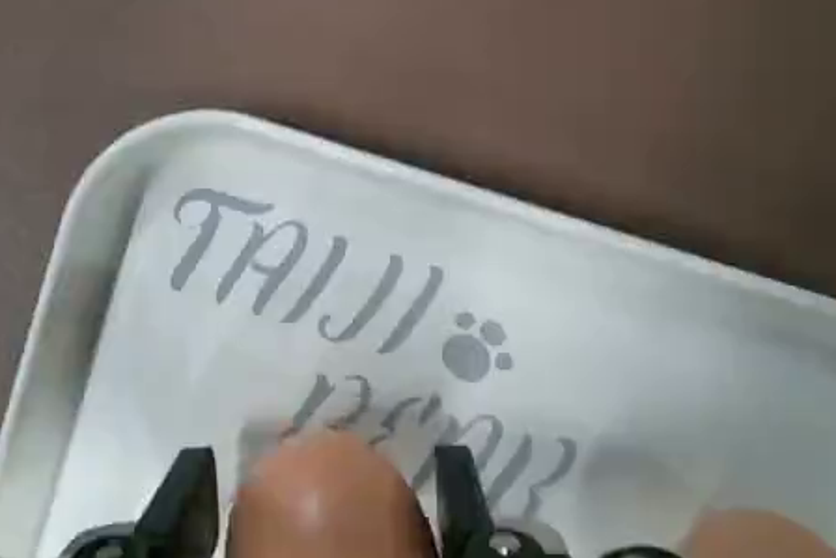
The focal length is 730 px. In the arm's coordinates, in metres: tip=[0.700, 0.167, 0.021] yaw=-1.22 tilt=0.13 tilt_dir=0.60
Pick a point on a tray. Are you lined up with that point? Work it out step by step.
Tray: at (258, 279)
Going straight down, the gripper lands at: (330, 474)
Gap right in the picture: about -0.016 m
Gap up in the picture: about 0.042 m
Picture right, in the arm's axes = (cos(yaw), sin(yaw)) = (cos(-1.22), sin(-1.22)) = (0.344, -0.939)
Picture up, in the arm's axes = (-sin(yaw), cos(yaw)) = (0.939, 0.344)
Move = gap right * picture right + gap up * picture up = -0.016 * (0.344, -0.939) + 0.042 * (0.939, 0.344) = (0.034, 0.029) m
New position = tip + move = (0.700, 0.167) + (0.034, 0.029) = (0.734, 0.196) m
Distance to move = sqrt(0.034^2 + 0.029^2) = 0.045 m
Lined up (within 0.02 m)? 0.045 >= 0.02, so no
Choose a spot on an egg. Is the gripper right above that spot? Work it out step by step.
Egg: at (333, 555)
Going straight down, the gripper lands at: (330, 474)
Gap right in the picture: about 0.004 m
Gap up in the picture: about -0.005 m
Picture right, in the arm's axes = (cos(yaw), sin(yaw)) = (cos(-1.22), sin(-1.22)) = (0.344, -0.939)
Picture up, in the arm's axes = (-sin(yaw), cos(yaw)) = (0.939, 0.344)
Move = gap right * picture right + gap up * picture up = 0.004 * (0.344, -0.939) + (-0.005) * (0.939, 0.344) = (-0.003, -0.005) m
New position = tip + move = (0.700, 0.167) + (-0.003, -0.005) = (0.697, 0.162) m
Distance to move = sqrt((-0.003)^2 + (-0.005)^2) = 0.006 m
Lined up (within 0.02 m)? 0.006 < 0.02, so yes
